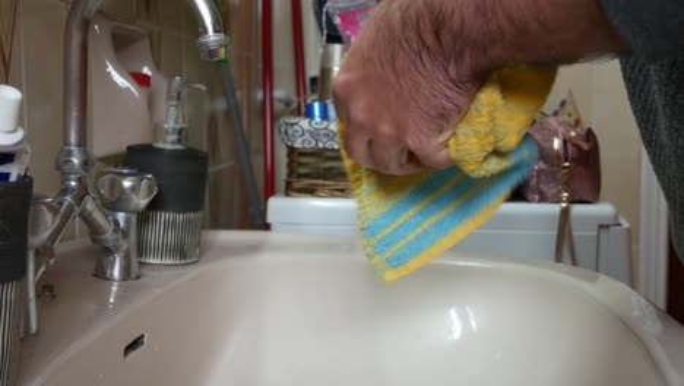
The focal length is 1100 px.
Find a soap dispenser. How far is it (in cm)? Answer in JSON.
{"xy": [174, 189], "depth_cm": 99.7}
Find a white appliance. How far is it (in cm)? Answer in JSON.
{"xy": [493, 234], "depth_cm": 139.1}
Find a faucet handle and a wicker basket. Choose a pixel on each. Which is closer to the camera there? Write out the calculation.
Faucet handle: at (123, 189), depth ≈ 94.6 cm
Wicker basket: at (313, 158), depth ≈ 147.9 cm
Compare the depths: 94.6 < 147.9
Closer: faucet handle
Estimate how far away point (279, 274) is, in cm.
112.3
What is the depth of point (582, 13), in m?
0.667
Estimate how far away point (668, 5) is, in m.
0.637
